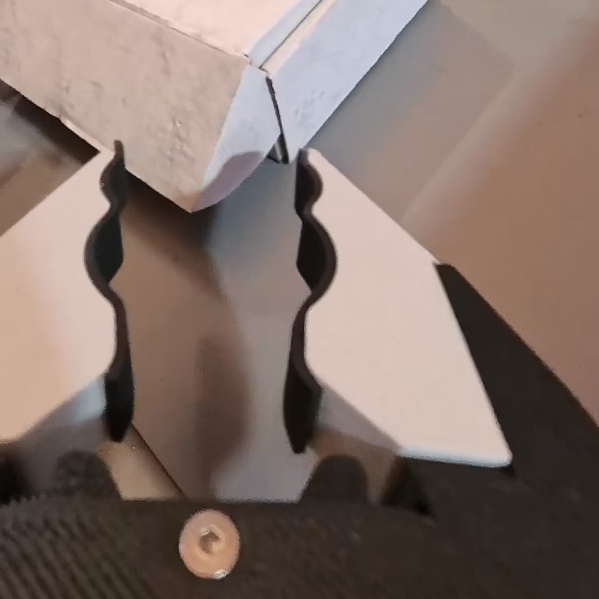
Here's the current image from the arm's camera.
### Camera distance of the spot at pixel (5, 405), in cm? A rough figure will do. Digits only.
7

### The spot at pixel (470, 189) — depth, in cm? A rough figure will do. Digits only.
18

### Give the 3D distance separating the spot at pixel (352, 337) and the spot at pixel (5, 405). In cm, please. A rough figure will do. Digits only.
5

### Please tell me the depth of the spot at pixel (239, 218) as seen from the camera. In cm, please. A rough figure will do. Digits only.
19

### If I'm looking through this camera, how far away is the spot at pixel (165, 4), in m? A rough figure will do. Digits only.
0.14

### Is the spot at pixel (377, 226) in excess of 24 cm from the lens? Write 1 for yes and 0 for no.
0

